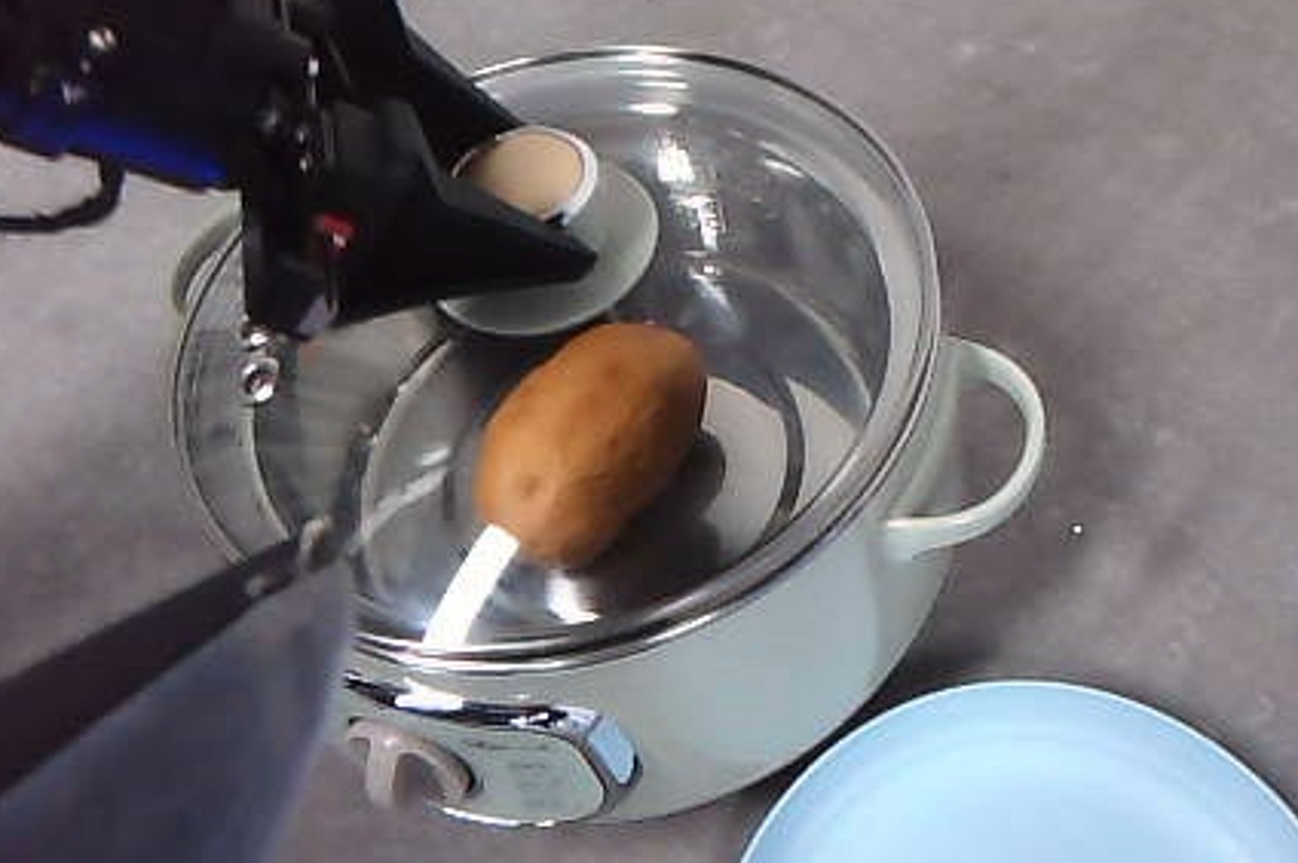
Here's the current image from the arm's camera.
[request] If the fingers spread to 80 mm, is the potato at (586, 439) too wide for them?
[reply] no
[request] Relative to the potato at (586, 439), where is the lid at (788, 270) along the camera's left/right, up/down and forward/back axes? (in mm)
[reply] right: 64 mm, up: 56 mm, forward: 58 mm
